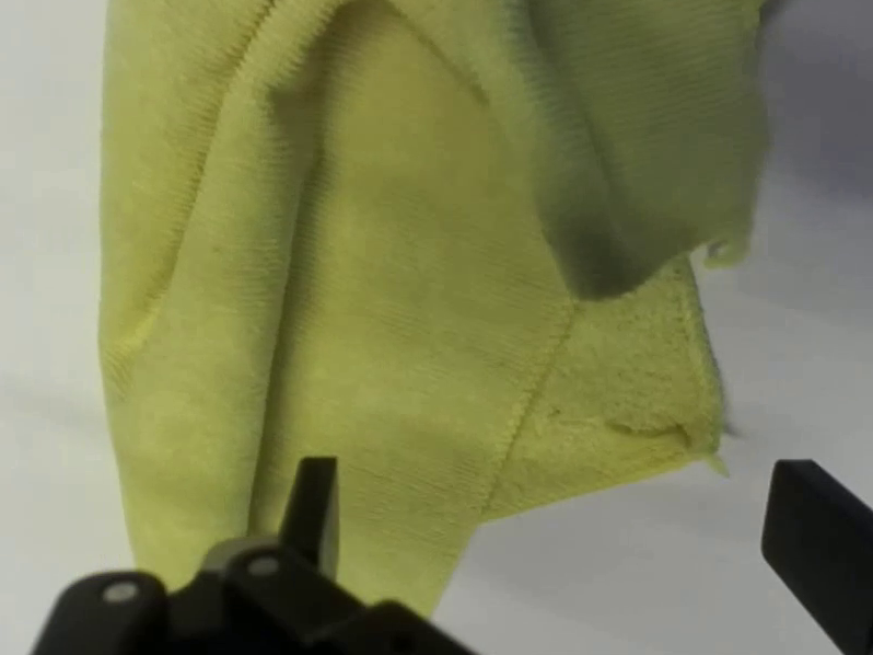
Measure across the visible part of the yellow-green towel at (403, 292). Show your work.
Physical span ~ 15.9 cm
Edge pixels: (103, 292), (695, 292)
Apparent span = 695 - 103 = 592 px
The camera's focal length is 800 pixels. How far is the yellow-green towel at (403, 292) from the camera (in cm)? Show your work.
Depth = focal length * physical span / apparent span = 800 * 15.9 / 592 = 21.5 cm
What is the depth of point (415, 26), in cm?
18.5
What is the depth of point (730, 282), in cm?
20.8
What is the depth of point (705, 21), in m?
0.178
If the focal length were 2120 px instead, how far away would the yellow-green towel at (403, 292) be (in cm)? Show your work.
Depth = focal length * physical span / apparent span = 2120 * 15.9 / 592 = 56.9 cm
